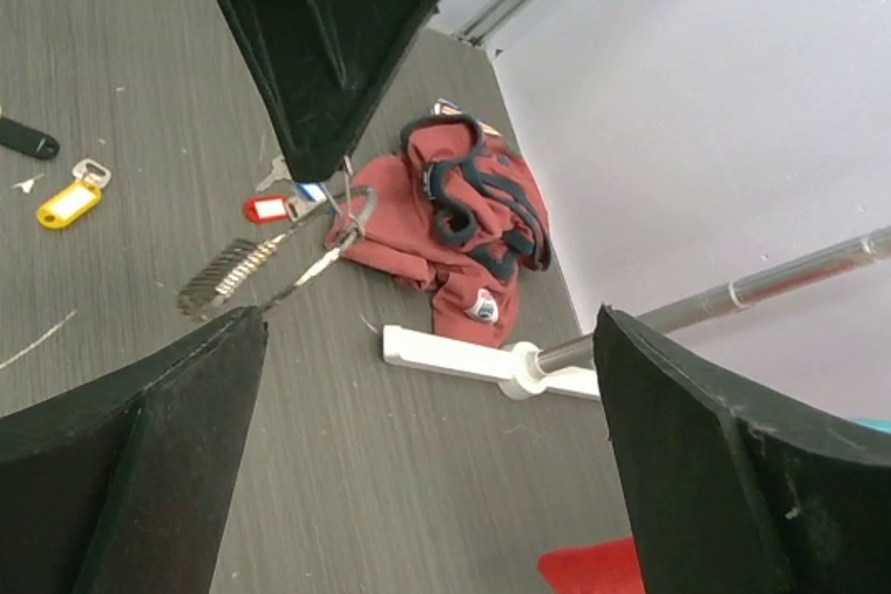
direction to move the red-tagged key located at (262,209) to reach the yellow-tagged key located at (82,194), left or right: left
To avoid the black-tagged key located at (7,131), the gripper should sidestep right.
